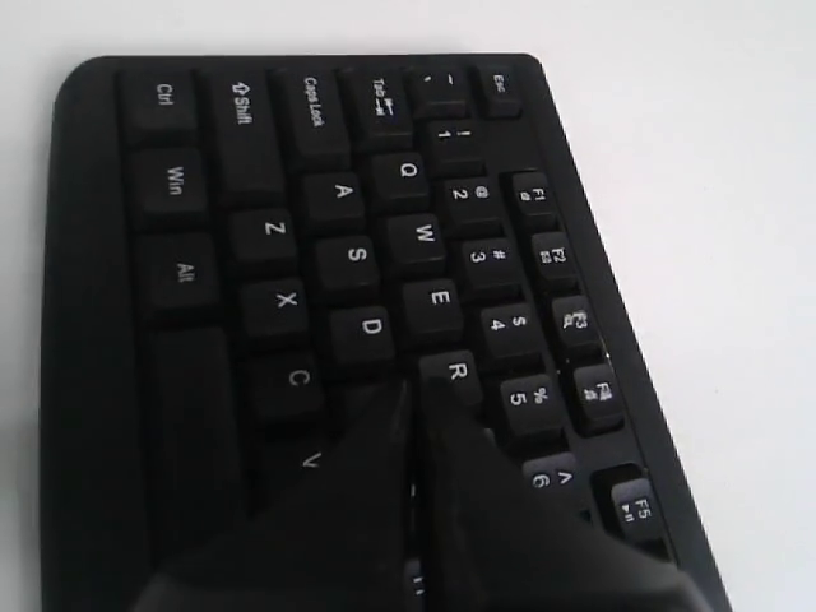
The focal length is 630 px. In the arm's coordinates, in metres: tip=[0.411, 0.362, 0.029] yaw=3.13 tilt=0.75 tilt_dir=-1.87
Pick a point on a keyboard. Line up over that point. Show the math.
Keyboard: at (254, 230)
Spot straight below the gripper: (384, 464)
Error right in the image ~ -0.034 m
Error up in the image ~ 0.055 m
Image right, in the arm's axes = (cos(yaw), sin(yaw)) = (cos(3.13), sin(3.13)) = (-1.000, 0.012)
Image up, in the arm's axes = (-sin(yaw), cos(yaw)) = (-0.012, -1.000)
Move = error right * image right + error up * image up = -0.034 * (-1.000, 0.012) + 0.055 * (-0.012, -1.000) = (0.033, -0.055) m
Goal = tip + move = (0.411, 0.362) + (0.033, -0.055) = (0.444, 0.307) m
Distance to move = sqrt(0.033**2 + (-0.055)**2) = 0.064 m
Lined up already (within 0.02 m)? 0.064 >= 0.02, so no
